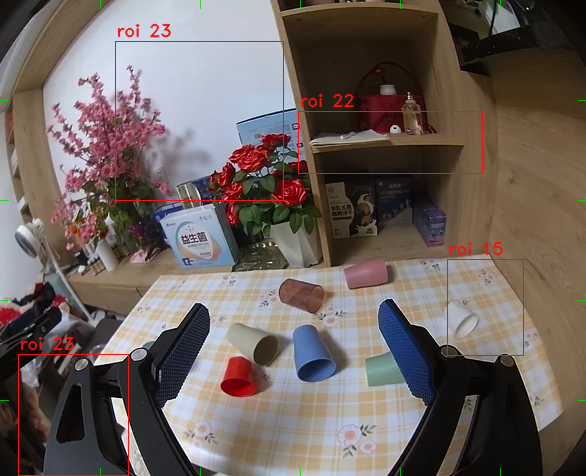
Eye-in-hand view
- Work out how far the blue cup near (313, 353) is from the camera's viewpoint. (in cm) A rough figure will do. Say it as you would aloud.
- Thirty-six centimetres
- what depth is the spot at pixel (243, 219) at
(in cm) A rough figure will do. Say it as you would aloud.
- Fifty-seven centimetres
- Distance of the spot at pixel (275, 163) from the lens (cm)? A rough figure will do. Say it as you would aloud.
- Fifty-four centimetres
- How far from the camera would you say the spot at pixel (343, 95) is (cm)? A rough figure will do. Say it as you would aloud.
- Seventy-two centimetres
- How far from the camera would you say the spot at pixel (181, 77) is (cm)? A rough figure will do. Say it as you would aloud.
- Seventy-eight centimetres
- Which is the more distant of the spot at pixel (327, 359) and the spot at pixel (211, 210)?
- The spot at pixel (211, 210)
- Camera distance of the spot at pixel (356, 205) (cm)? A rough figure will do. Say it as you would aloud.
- Eighty centimetres
